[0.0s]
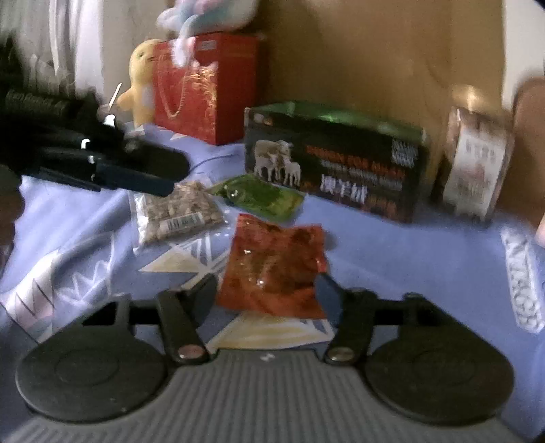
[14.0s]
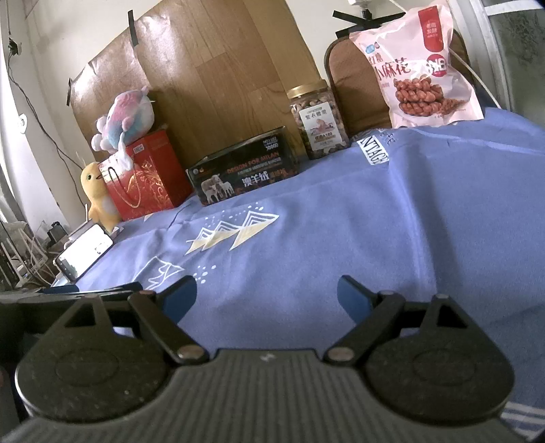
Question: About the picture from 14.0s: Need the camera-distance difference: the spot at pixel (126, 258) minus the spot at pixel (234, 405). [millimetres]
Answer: 380 mm

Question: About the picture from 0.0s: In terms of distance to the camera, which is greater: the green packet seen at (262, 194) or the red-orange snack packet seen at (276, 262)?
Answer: The green packet

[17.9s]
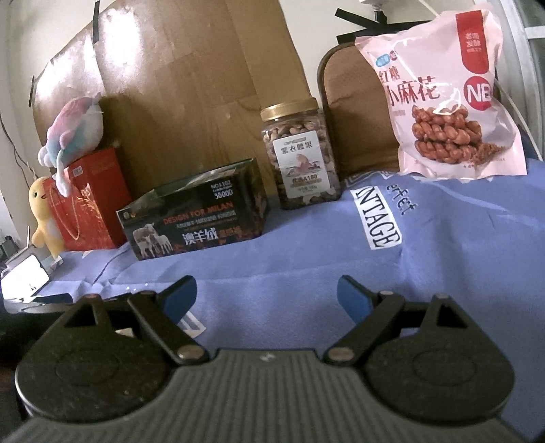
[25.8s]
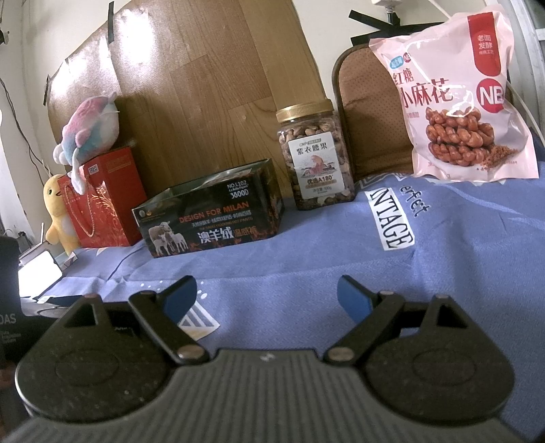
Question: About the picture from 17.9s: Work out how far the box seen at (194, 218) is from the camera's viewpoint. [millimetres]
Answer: 309 mm

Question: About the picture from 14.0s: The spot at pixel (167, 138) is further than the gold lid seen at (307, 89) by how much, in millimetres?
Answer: 156 mm

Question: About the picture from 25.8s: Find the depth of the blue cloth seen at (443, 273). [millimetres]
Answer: 135 mm

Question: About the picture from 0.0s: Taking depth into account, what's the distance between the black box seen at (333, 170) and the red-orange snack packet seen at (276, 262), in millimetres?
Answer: 124 mm

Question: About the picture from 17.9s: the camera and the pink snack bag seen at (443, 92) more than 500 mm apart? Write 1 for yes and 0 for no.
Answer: 0

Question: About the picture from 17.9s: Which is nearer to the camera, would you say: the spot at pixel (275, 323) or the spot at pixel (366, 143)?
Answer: The spot at pixel (275, 323)

